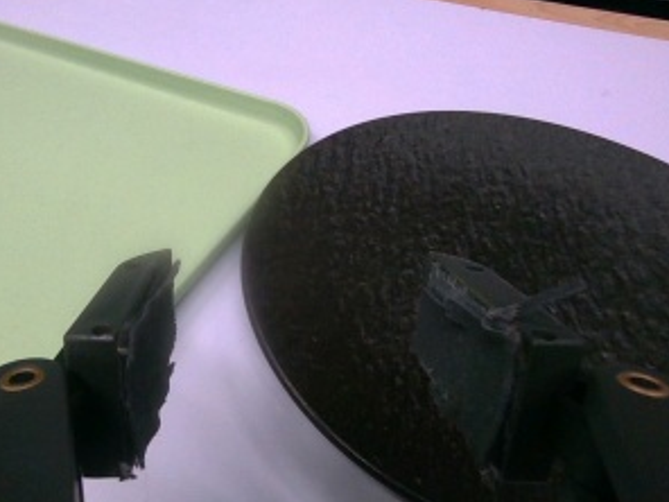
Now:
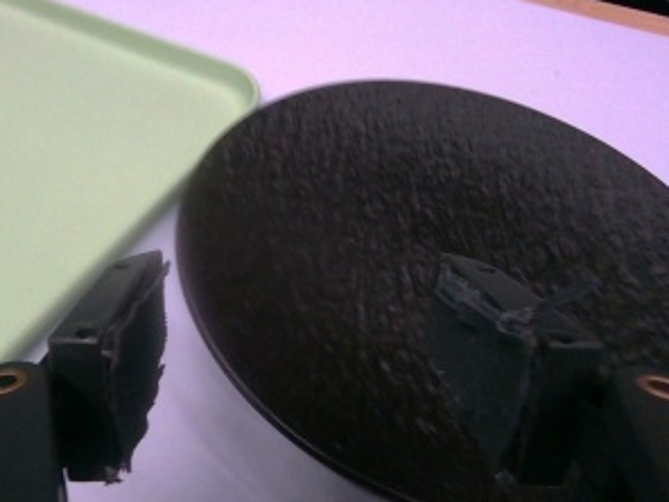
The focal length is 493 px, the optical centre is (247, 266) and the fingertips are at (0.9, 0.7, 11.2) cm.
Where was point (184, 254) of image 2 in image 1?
[248, 290]
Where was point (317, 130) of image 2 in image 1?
[369, 163]
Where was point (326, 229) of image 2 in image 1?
[385, 261]
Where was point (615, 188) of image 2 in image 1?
out of view
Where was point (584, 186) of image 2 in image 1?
[647, 208]
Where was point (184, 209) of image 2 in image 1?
[246, 246]
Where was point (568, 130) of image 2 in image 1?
[625, 151]
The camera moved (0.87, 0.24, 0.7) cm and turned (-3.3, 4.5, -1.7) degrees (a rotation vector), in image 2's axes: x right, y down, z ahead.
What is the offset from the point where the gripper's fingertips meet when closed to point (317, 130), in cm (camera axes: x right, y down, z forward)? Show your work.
In image 1: (369, 163)
Lens distortion: small
Without the rotation = (369, 163) rotated by (3.3, -4.5, 1.7) degrees = (333, 138)
Shift in x = 333 − 317 = 16 px
Pixels from centre = 333 − 247 = 86 px
Depth = (focal length × move right − pixels from centre × move ahead) / shift = (493 × 0.87 − 86 × 0.7) / 16 = (428.91 − 60.2) / 16 = 368.71 / 16 = 23.0 cm
Right of the camera = (x − centre x) × depth / focal length = (317 − 247) × 23.0 / 493 = 3.3 cm
Down from the camera = (y − centre y) × depth / focal length = (130 − 266) × 23.0 / 493 = -6.3 cm
Offset = (right, down, depth) − fingertips = (3.3, -6.3, 23.0) − (0.9, 0.7, 11.2) = (2.4, -7.0, 11.8) cm
Would closing now pinch that exact spot? no
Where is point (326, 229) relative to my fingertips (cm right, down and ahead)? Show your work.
In image 1: (385, 261)
Lens distortion: small
Without the rotation = (385, 261) rotated by (3.3, -4.5, 1.7) degrees = (345, 236)
Shift in x = 345 − 326 = 19 px
Pixels from centre = 345 − 247 = 98 px
Depth = (focal length × move right − pixels from centre × move ahead) / shift = (493 × 0.87 − 98 × 0.7) / 19 = (428.91 − 68.6) / 19 = 360.31 / 19 = 19.0 cm
Right of the camera = (x − centre x) × depth / focal length = (326 − 247) × 19.0 / 493 = 3.0 cm
Down from the camera = (y − centre y) × depth / focal length = (229 − 266) × 19.0 / 493 = -1.4 cm
Offset = (right, down, depth) − fingertips = (3.0, -1.4, 19.0) − (0.9, 0.7, 11.2) = (2.1, -2.1, 7.8) cm
Would closing now pinch that exact spot? no
